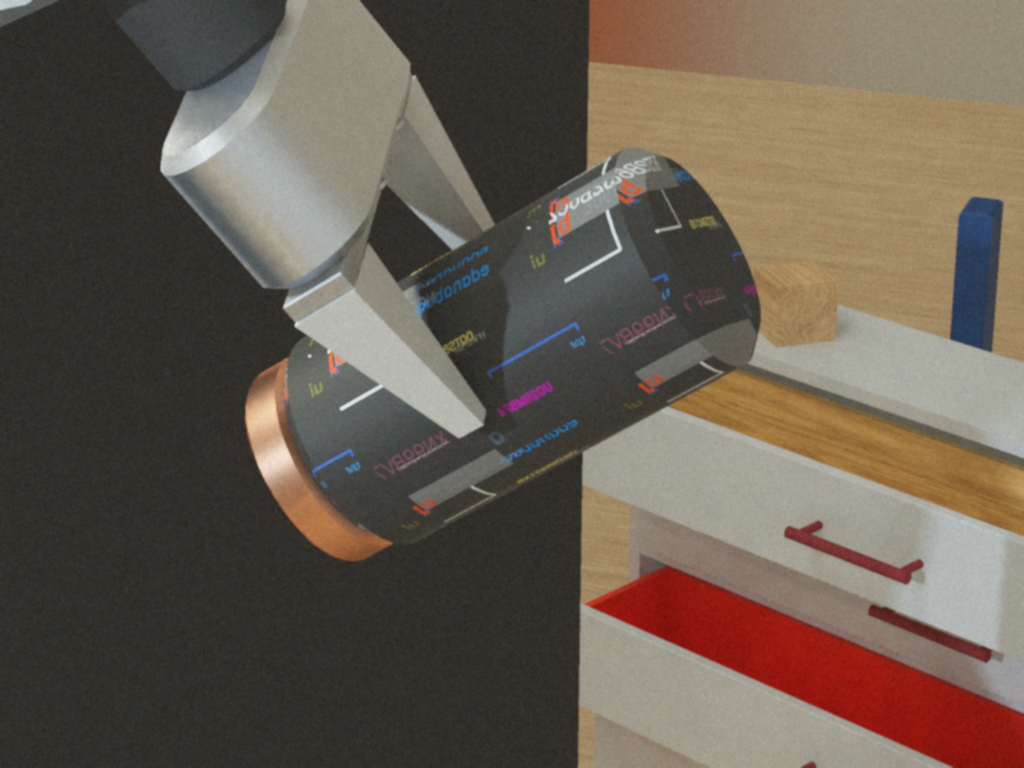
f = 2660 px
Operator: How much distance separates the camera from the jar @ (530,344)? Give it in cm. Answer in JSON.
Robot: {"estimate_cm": 74.2}
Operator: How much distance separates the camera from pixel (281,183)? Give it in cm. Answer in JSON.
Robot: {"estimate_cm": 69.4}
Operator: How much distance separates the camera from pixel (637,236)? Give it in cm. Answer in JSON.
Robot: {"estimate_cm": 72.8}
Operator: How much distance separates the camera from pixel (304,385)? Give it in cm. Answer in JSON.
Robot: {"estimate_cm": 77.7}
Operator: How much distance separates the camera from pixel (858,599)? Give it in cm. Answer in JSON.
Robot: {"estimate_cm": 242.2}
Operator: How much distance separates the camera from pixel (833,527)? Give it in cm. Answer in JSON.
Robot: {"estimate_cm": 224.8}
